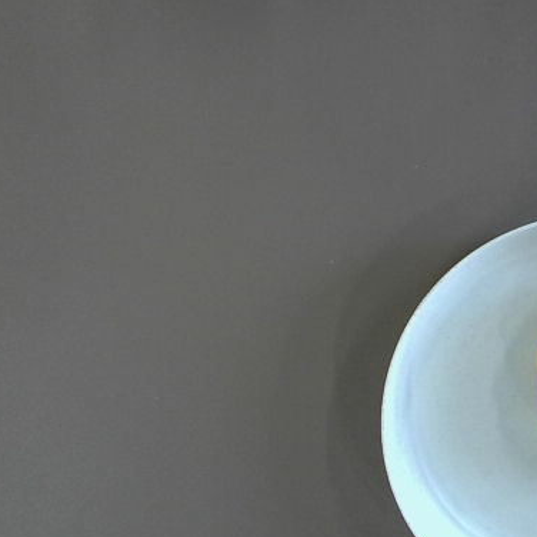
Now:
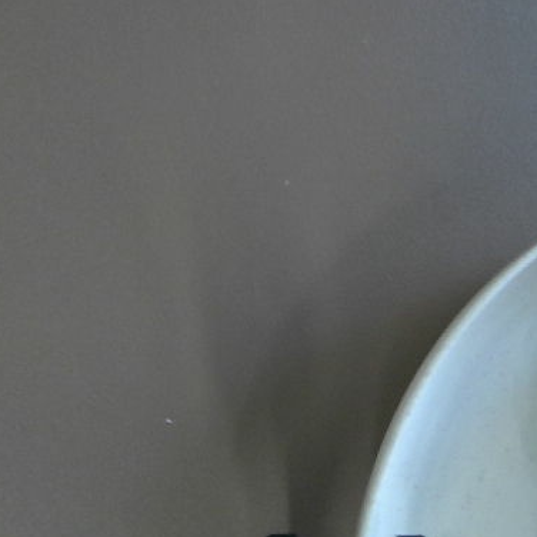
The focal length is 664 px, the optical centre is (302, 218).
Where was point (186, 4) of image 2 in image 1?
[390, 71]
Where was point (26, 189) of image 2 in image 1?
[296, 141]
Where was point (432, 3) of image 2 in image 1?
[514, 95]
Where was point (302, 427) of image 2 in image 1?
[391, 286]
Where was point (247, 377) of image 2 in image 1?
[372, 255]
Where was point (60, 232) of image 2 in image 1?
[306, 164]
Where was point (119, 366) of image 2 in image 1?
[316, 232]
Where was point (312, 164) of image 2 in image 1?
[430, 162]
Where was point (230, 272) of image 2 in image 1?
[377, 203]
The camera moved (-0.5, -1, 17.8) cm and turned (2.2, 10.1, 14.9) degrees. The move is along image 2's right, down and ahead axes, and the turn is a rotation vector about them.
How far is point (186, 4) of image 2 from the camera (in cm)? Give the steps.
Match in image 1: (390, 71)
Lens distortion: small
Without the rotation = (390, 71) rotated by (-2.2, -10.1, -14.9) degrees = (236, 95)
Disparity in y = 95 - 4 = 91 px
Pixels from centre = 95 - 218 = -123 px
Depth = (focal length · move down - pixels from centre · move ahead) / disparity = (664 · (-1) - (-123) · 17.8) / 91 = (-664 - (-2189.4)) / 91 = 1525.4 / 91 = 16.8 cm
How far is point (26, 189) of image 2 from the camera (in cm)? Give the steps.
Match in image 1: (296, 141)
Lens distortion: small
Without the rotation = (296, 141) rotated by (-2.2, -10.1, -14.9) degrees = (162, 185)
Disparity in x = 162 - 26 = 136 px
Pixels from centre = 162 - 302 = -140 px
Depth = (focal length · move right - pixels from centre · move ahead) / disparity = (664 · (-0.5) - (-140) · 17.8) / 136 = (-332 - (-2492)) / 136 = 2160 / 136 = 15.9 cm
